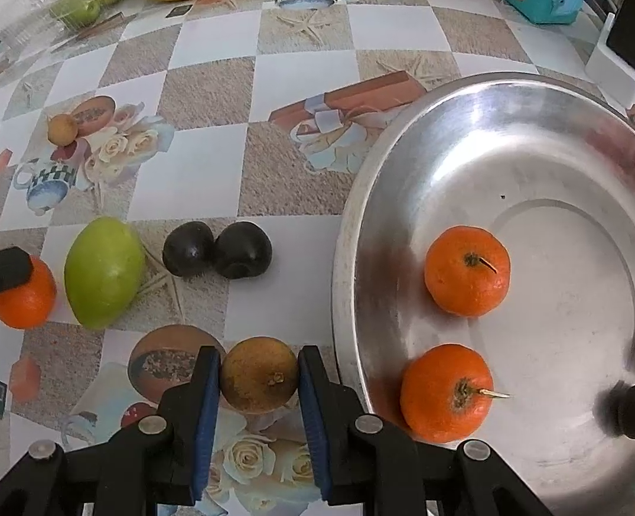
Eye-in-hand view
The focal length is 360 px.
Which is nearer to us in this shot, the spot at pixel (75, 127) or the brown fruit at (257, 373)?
The brown fruit at (257, 373).
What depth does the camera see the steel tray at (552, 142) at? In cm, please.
17.0 centimetres, roughly.
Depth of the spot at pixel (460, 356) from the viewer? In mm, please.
Roughly 120 millimetres.
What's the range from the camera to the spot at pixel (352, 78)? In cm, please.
Its depth is about 20.1 centimetres.
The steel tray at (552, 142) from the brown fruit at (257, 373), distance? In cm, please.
Straight line: 19.7 centimetres.
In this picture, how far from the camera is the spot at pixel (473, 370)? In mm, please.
115 millimetres from the camera.
